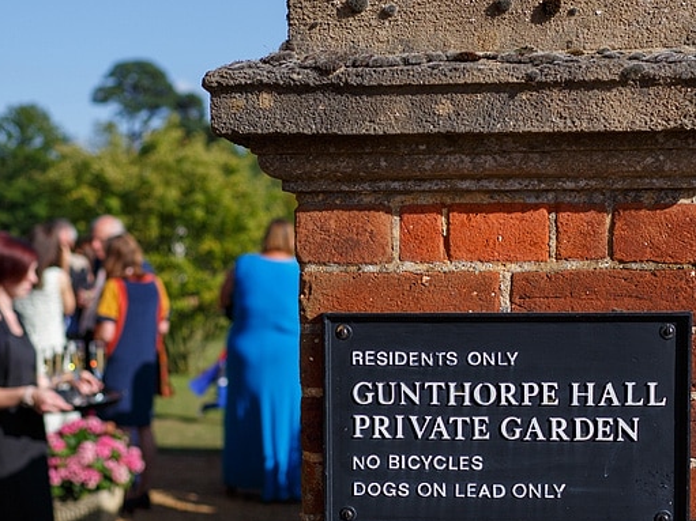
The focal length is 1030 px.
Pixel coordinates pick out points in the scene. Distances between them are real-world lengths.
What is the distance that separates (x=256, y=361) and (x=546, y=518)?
5275mm

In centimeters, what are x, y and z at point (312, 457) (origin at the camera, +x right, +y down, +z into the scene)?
(-7, 37, 194)

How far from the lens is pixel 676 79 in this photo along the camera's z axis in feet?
5.75

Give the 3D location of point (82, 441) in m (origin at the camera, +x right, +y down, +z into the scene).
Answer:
(-1.65, 1.13, 6.35)

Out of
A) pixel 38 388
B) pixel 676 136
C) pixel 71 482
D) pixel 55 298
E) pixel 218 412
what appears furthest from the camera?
pixel 218 412

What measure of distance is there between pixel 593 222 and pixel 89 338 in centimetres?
608

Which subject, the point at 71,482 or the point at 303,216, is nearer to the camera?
the point at 303,216

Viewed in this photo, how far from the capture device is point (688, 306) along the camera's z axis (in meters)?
1.88

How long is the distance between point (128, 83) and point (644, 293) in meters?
80.1

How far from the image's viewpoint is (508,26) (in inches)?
74.6

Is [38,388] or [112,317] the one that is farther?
[112,317]

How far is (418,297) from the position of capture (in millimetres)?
1903

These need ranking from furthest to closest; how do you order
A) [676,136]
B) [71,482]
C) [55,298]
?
1. [55,298]
2. [71,482]
3. [676,136]

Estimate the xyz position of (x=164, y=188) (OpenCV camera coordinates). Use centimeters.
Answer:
(-313, -122, 1752)

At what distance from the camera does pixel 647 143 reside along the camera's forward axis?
183 cm

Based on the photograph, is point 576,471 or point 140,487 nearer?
point 576,471

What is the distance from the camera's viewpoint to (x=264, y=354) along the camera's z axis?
23.1ft

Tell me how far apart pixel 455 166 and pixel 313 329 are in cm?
40

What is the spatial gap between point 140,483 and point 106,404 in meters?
3.05

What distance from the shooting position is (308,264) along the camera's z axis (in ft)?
6.30

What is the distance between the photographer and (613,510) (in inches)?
74.3

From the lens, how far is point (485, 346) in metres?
1.90

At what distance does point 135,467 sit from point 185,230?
36.8ft
